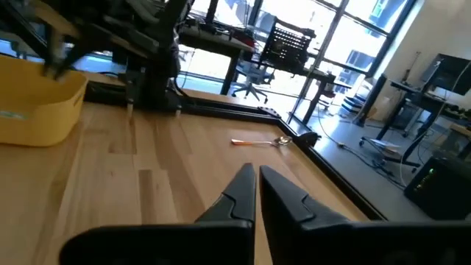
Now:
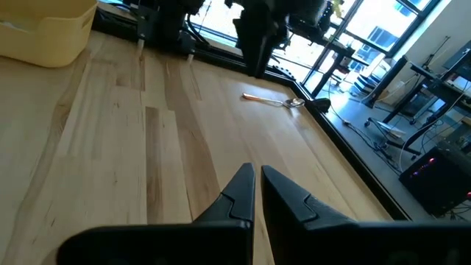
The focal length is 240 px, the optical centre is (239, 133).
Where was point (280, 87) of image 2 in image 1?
[267, 127]
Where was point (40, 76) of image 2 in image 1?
[36, 157]
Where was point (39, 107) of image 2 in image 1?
[35, 189]
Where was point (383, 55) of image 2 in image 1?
[363, 76]
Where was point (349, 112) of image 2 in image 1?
[342, 134]
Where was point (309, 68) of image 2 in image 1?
[296, 97]
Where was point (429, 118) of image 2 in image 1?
[419, 130]
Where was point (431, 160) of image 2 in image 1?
[431, 170]
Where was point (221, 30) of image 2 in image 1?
[207, 74]
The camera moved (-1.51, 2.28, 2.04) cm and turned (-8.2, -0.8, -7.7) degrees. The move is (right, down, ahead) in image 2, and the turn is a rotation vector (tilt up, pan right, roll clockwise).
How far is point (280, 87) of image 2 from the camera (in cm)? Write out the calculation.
In image 1: (267, 127)
Lens distortion: small
Without the rotation = (267, 127) rotated by (8.2, 0.8, 7.7) degrees = (274, 96)
Disparity in y = 96 - 87 = 9 px, too small to triangulate
Depth by eye ≈ 66.8 cm
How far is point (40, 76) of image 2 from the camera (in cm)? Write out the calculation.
In image 1: (36, 157)
Lens distortion: small
Without the rotation = (36, 157) rotated by (8.2, 0.8, 7.7) degrees = (42, 96)
Disparity in y = 96 - 76 = 20 px
Pixels from centre = 96 - 133 = -37 px
Depth = (focal length · move down - pixels from centre · move ahead) / disparity = (240 · 2.28 - (-37) · 2.04) / 20 = (547.2 - (-75.48)) / 20 = 622.68 / 20 = 31.1 cm
